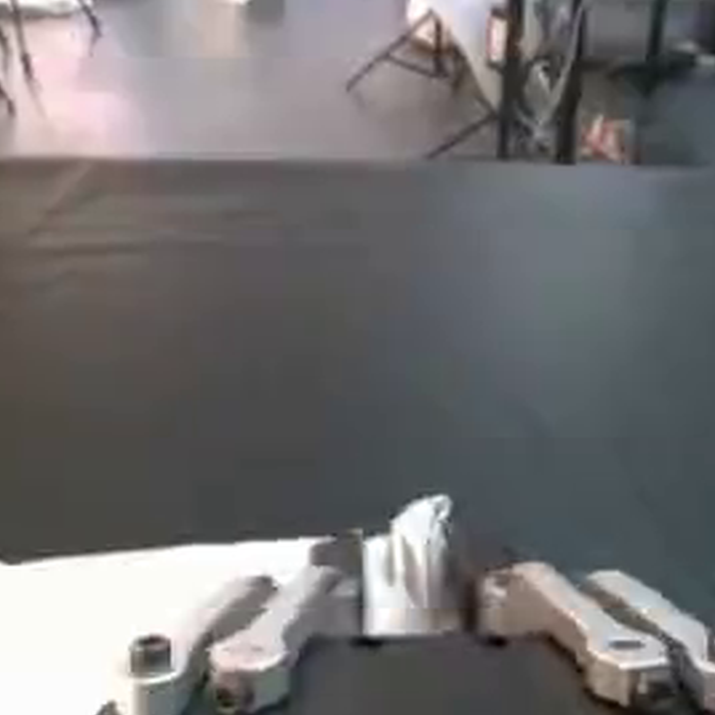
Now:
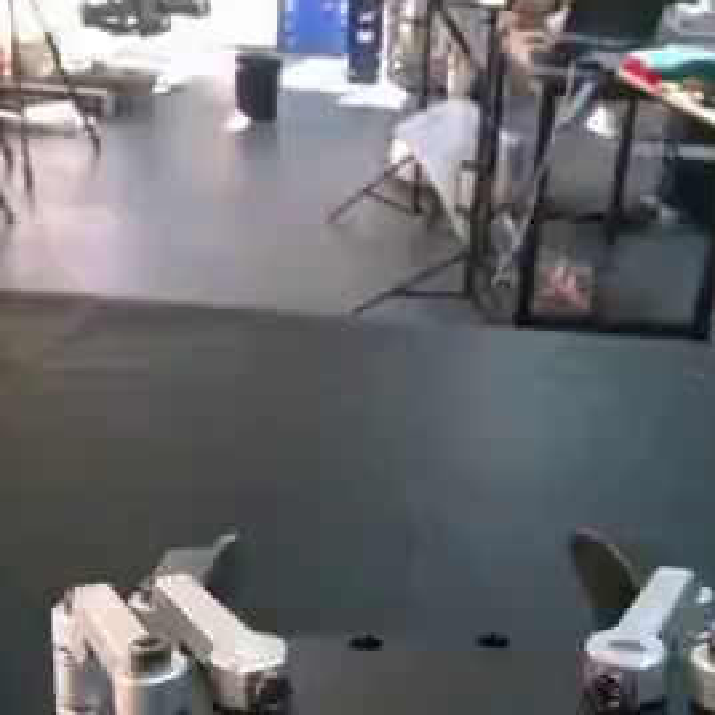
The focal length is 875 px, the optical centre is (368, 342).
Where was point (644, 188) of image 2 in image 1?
[682, 35]
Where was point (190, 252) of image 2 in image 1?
[203, 132]
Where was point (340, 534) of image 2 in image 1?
[449, 440]
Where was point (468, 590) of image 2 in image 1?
[642, 511]
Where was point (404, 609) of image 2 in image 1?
[558, 544]
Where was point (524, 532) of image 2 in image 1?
[699, 422]
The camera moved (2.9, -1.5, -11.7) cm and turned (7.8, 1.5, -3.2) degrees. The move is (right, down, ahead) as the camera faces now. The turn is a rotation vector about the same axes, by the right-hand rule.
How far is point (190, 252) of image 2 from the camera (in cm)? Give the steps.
In image 1: (203, 132)
Lens distortion: small
Without the rotation = (203, 132) rotated by (-7.8, -1.5, 3.2) degrees = (192, 245)
Parallax in y = 245 - 252 = -7 px, too small to triangulate
Depth ~ 321.1 cm
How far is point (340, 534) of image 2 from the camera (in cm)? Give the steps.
In image 1: (449, 440)
Lens distortion: small
Without the rotation = (449, 440) rotated by (-7.8, -1.5, 3.2) degrees = (419, 567)
Parallax in x = 419 - 340 = 79 px
Pixels from centre = 419 - 368 = 51 px
Depth = (focal length * move right - pixels from centre * move ahead) / parallax = (875 * 2.9 - 51 * (-11.7)) / 79 = (2537.5 - (-596.7)) / 79 = 3134.2 / 79 = 39.7 cm
